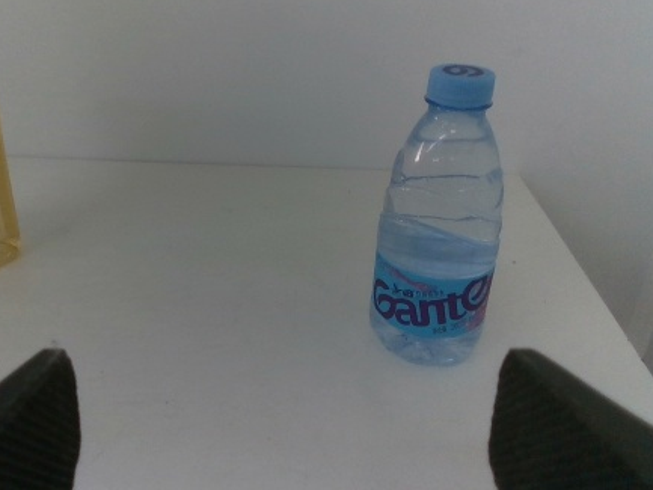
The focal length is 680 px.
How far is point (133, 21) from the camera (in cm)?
58.3
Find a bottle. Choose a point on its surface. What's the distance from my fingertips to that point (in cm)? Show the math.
Where the fingertips would meet: pixel (282, 405), depth ≈ 11.9 cm
Bottle: pixel (439, 225), depth ≈ 35.1 cm
Ahead = object depth − fingertip depth = 35.1 − 11.9 = 23.2 cm
Right of the fingertips ≈ 9.5 cm
Down from the fingertips ≈ -3.0 cm
Straight-line distance = √(ahead² + right² + down²) = √(23.2² + 9.5² + (-3.0)²) = 25.2 cm
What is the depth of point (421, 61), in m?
0.587
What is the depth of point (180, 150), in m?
0.639
